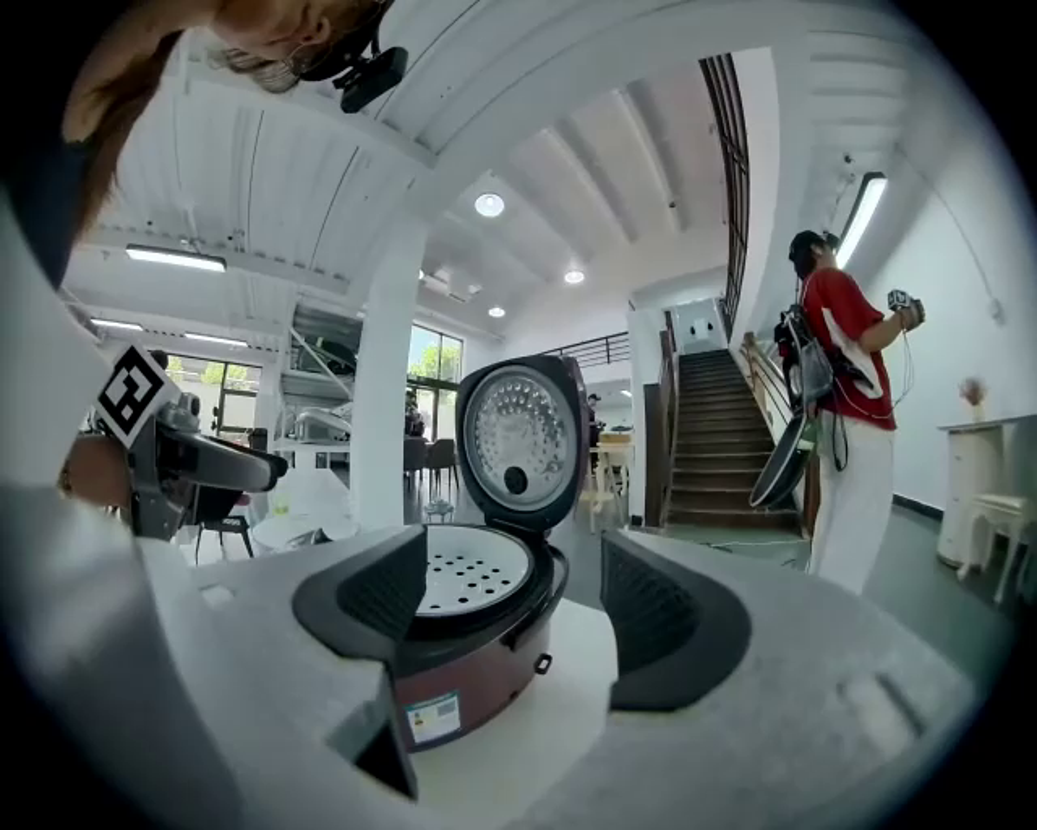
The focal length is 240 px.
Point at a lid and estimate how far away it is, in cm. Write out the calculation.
Pixel: (524, 415)
Endpoints: (522, 359), (522, 527)
Size in the image = 527 - 359 = 168 px
Physical size ≈ 26.5 cm
Depth = focal length × physical size / size in the image = 240 × 26.5 / 168 = 37.9 cm
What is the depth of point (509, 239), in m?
4.863
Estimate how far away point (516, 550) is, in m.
0.316
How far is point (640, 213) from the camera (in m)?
4.102
